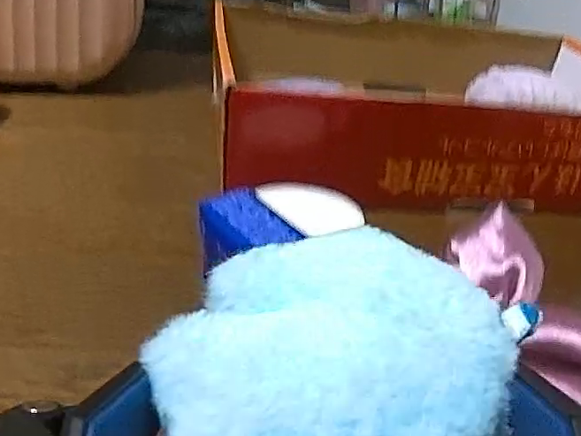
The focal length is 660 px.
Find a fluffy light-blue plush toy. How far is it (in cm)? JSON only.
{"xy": [336, 385], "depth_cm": 12.2}
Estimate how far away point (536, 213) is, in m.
0.405
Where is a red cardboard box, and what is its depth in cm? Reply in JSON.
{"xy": [390, 141], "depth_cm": 35.9}
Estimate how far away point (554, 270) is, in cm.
34.9
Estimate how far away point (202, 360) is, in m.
0.130
